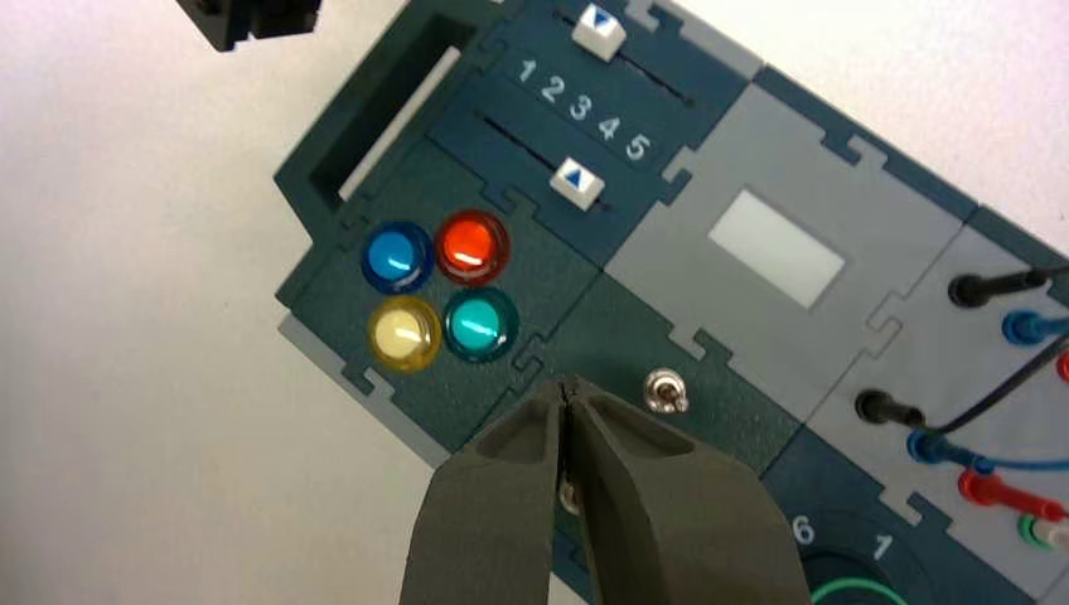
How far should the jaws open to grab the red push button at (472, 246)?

about 0.031 m

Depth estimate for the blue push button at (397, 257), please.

about 0.230 m

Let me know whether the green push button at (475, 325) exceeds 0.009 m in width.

yes

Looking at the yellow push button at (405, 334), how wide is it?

about 0.030 m

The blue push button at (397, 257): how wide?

about 0.029 m

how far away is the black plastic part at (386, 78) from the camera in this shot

about 0.250 m

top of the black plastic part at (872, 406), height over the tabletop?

about 0.115 m

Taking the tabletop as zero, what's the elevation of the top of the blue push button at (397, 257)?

about 0.094 m

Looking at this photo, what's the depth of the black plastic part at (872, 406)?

about 0.203 m

